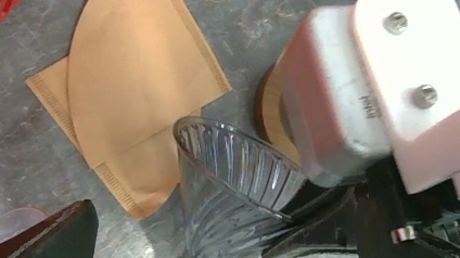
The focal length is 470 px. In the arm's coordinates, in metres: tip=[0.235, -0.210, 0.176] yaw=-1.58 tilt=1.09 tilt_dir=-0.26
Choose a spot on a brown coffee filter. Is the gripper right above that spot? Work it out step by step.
Brown coffee filter: at (138, 93)
Spot straight below the gripper: (114, 219)
Error right in the image ≈ 0.012 m
Error up in the image ≈ 0.083 m
Image right, in the arm's axes = (cos(yaw), sin(yaw)) = (cos(-1.58), sin(-1.58)) = (-0.009, -1.000)
Image up, in the arm's axes = (-sin(yaw), cos(yaw)) = (1.000, -0.009)
Move = error right · image right + error up · image up = 0.012 · (-0.009, -1.000) + 0.083 · (1.000, -0.009) = (0.083, -0.013) m
New position = tip + move = (0.235, -0.210) + (0.083, -0.013) = (0.318, -0.223) m
Distance to move = √(0.083² + (-0.013)²) = 0.084 m
Lined up (within 0.02 m)? 0.084 ≥ 0.02, so no
